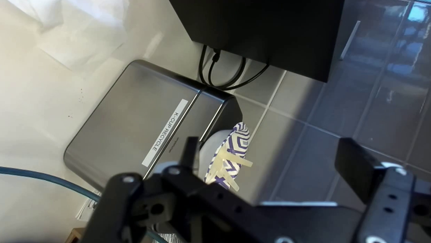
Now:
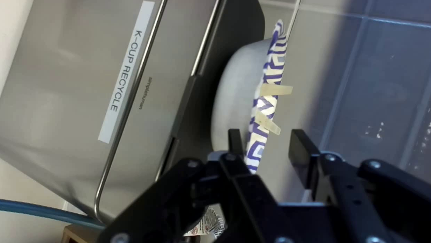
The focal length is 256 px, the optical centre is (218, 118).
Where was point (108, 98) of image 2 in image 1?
[152, 143]
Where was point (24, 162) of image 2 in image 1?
[87, 170]
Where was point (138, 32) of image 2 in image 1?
[176, 113]
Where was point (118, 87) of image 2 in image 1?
[159, 138]
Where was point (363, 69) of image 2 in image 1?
[301, 155]
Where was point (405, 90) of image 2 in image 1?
[324, 174]
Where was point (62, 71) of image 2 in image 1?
[127, 123]
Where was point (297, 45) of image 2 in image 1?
[263, 131]
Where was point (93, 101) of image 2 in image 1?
[142, 143]
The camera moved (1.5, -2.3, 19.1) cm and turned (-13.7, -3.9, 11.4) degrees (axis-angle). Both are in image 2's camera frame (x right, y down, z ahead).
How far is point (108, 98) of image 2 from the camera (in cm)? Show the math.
In image 1: (152, 143)
Lens distortion: small
Corrected for the turn = (152, 143) rotated by (13.7, 3.9, -11.4) degrees = (170, 93)
Shift in x = 170 - 108 = 62 px
Pixels from centre = 170 - 218 = -48 px
Depth = (focal length * move right - pixels from centre * move ahead) / shift = (256 * 1.5 - (-48) * 19.1) / 62 = (384 - (-916.8)) / 62 = 1300.8 / 62 = 21.0 cm
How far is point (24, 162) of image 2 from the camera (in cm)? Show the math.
In image 1: (87, 170)
Lens distortion: small
Corrected for the turn = (87, 170) rotated by (13.7, 3.9, -11.4) degrees = (118, 129)
Shift in x = 118 - 24 = 94 px
Pixels from centre = 118 - 218 = -100 px
Depth = (focal length * move right - pixels from centre * move ahead) / shift = (256 * 1.5 - (-100) * 19.1) / 94 = (384 - (-1910)) / 94 = 2294 / 94 = 24.4 cm
